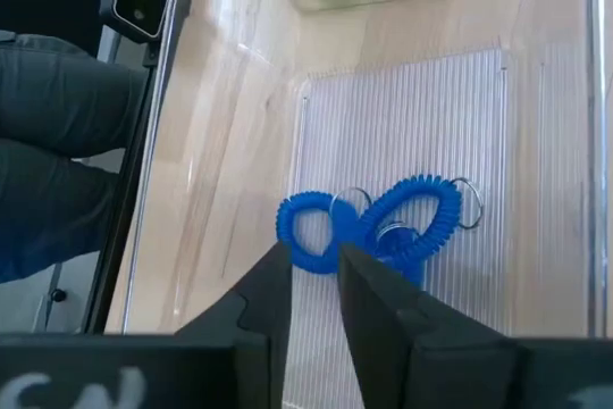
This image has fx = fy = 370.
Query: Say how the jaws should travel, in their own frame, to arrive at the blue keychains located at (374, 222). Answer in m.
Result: Move the gripper 0.039m right, 0.023m down and 0.085m forward.
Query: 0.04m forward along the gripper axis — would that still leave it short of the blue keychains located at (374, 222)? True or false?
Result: True.
